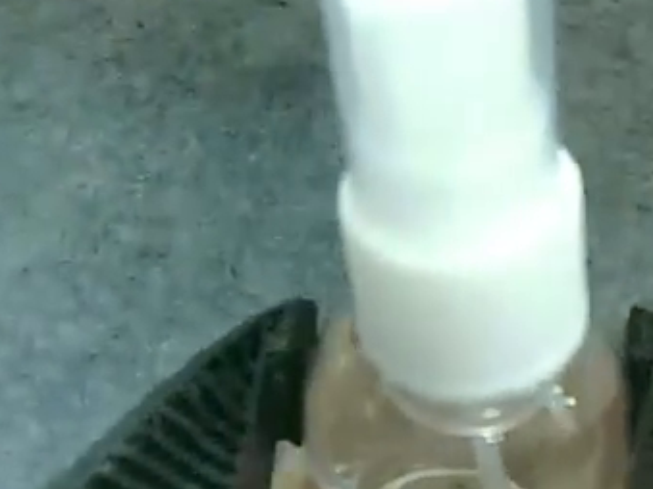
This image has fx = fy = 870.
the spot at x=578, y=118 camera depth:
216 mm
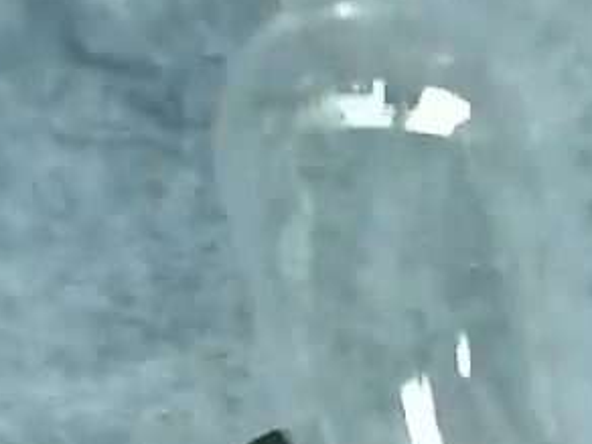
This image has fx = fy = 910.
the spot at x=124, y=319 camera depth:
139 mm
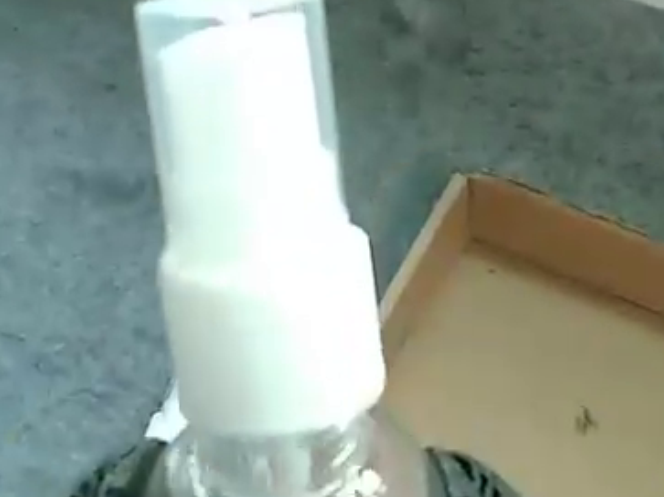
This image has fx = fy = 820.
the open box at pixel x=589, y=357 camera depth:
324 mm
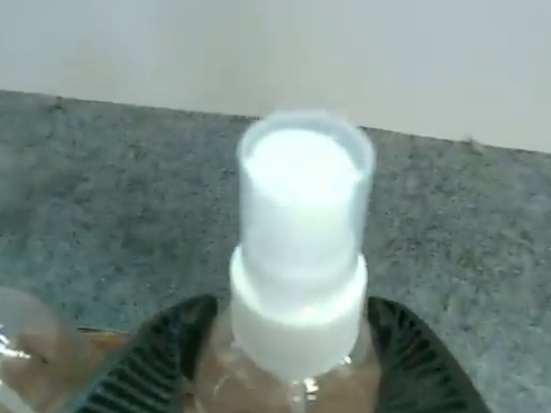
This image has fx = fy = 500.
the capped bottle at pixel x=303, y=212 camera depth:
74 mm
